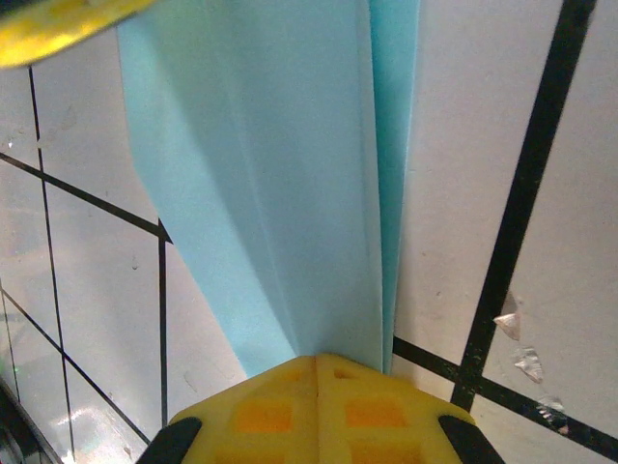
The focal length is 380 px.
1. Compute the depth of the creased paper at (280, 173) in camera coordinates.
Options: 6.4 cm | 8.9 cm
8.9 cm
2. is point (157, 43) nearer to camera compared to point (16, 244)
Options: No | Yes
Yes
3. Which sits in front relative to the camera, point (44, 66) or point (522, 379)?
Options: point (44, 66) | point (522, 379)
point (522, 379)
4. Can you tell me which is farther away, point (266, 270) or point (73, 226)?
Options: point (266, 270) | point (73, 226)
point (73, 226)
5. Find the distance between point (556, 423) and the camera.
Options: 6.4 cm | 12.3 cm
6.4 cm
